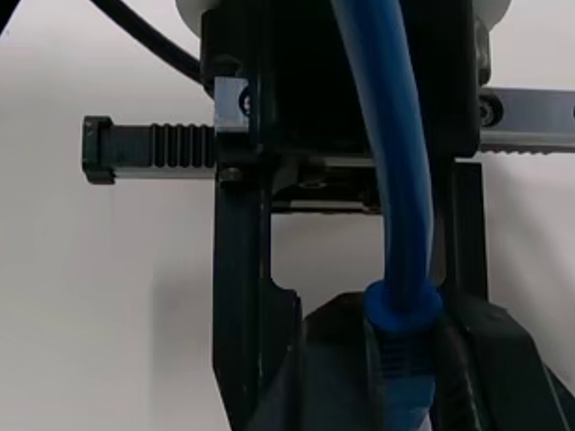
Tell me the distance from the camera to pixel (49, 400). [mm]
Answer:
169
How much extra distance from the camera does pixel (56, 297) have compared with pixel (370, 353)? [mm]
Answer:
117
Which is farther out, pixel (495, 377) or pixel (320, 142)?
Answer:
pixel (320, 142)
For pixel (546, 312) and pixel (469, 8), whose distance to the camera is larger?
Answer:
pixel (546, 312)
How far does pixel (469, 8) sit from pixel (495, 377)? [mm]
Answer:
66
